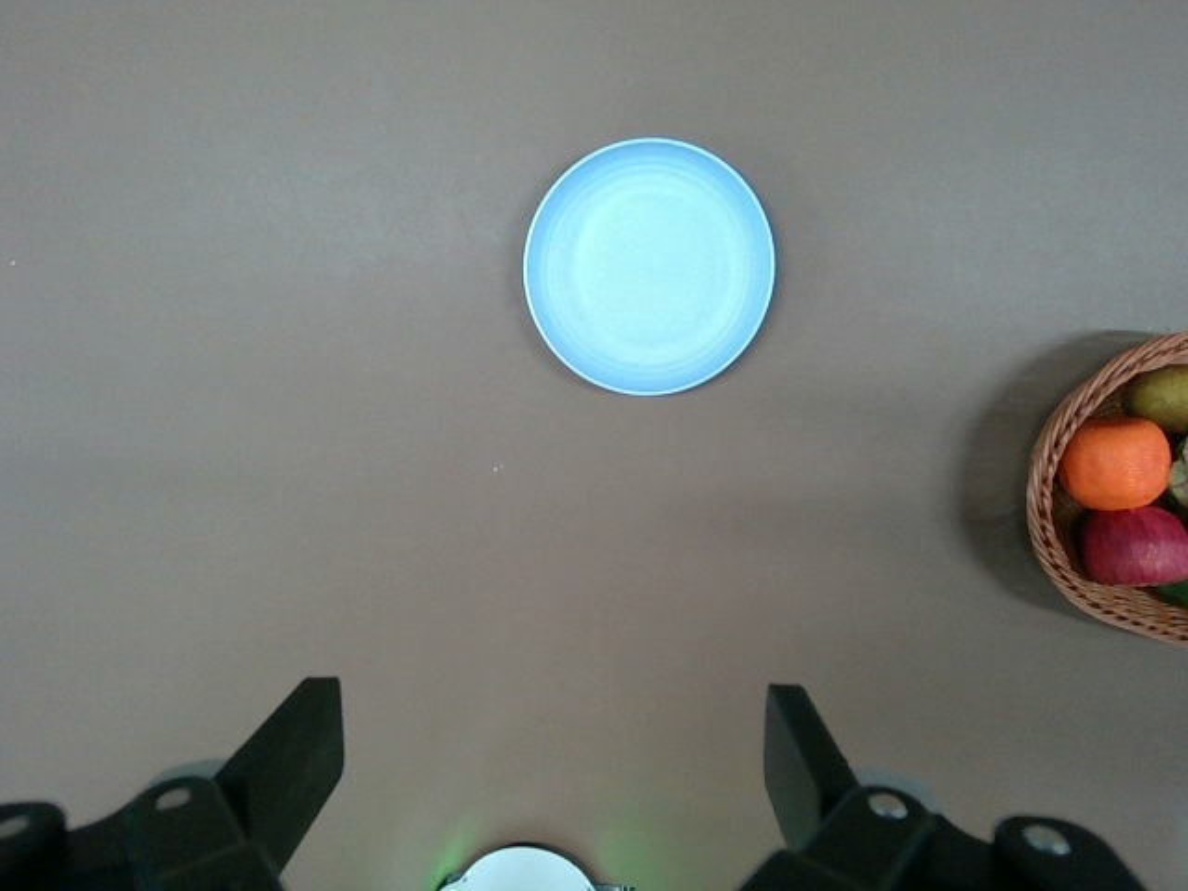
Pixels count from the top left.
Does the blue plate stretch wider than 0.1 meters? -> yes
